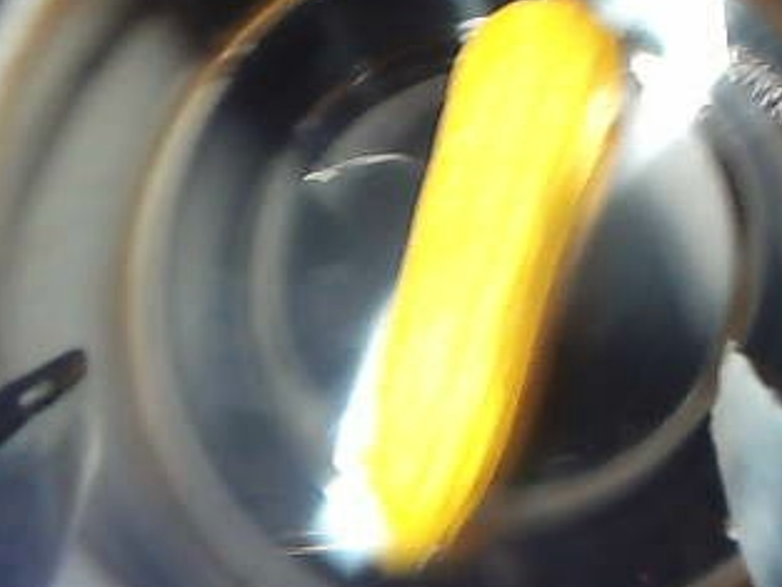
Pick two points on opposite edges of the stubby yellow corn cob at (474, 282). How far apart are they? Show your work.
Actual size ≈ 3.8 cm
Endpoints: (402, 260), (559, 309)
Apparent size = √((559 - 402)² + (309 - 260)²) = 164 px
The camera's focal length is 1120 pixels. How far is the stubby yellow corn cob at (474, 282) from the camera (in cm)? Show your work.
Depth = focal length × actual size / apparent size = 1120 × 3.8 / 164 = 26.0 cm
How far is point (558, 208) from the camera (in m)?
0.25
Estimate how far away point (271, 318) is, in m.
0.32
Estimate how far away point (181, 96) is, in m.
0.31
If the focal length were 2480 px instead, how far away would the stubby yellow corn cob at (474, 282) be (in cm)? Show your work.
Depth = focal length × actual size / apparent size = 2480 × 3.8 / 164 = 57.5 cm
